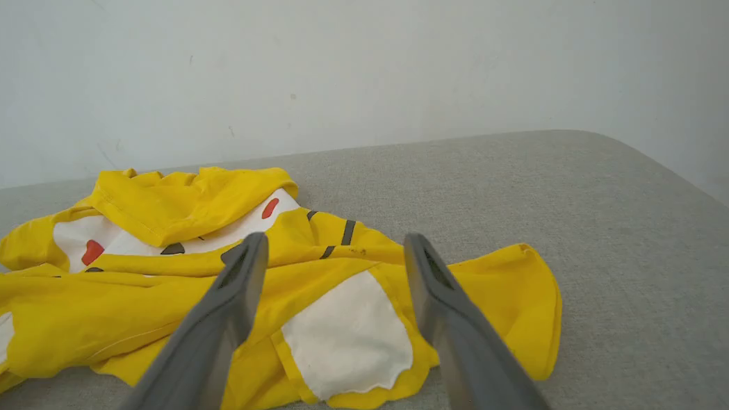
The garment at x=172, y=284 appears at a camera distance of 20 cm.
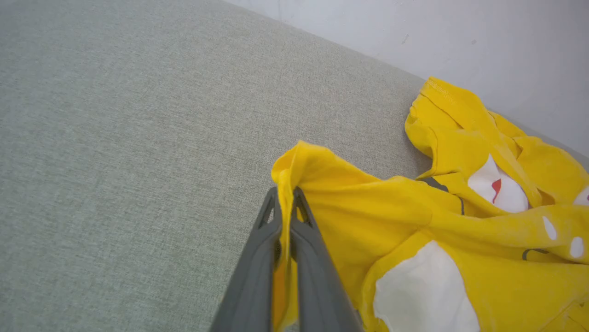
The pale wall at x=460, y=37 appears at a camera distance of 43 cm.
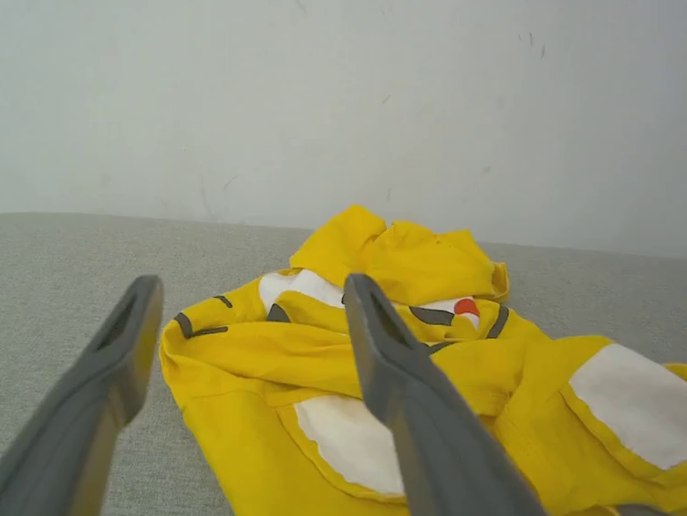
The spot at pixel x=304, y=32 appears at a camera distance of 52 cm.
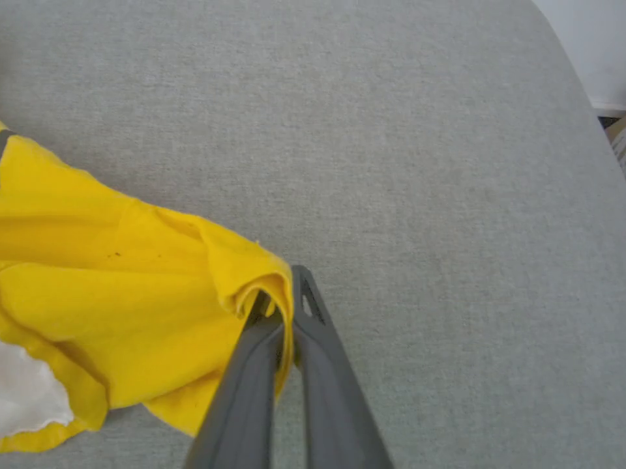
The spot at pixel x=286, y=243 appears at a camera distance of 16 cm.
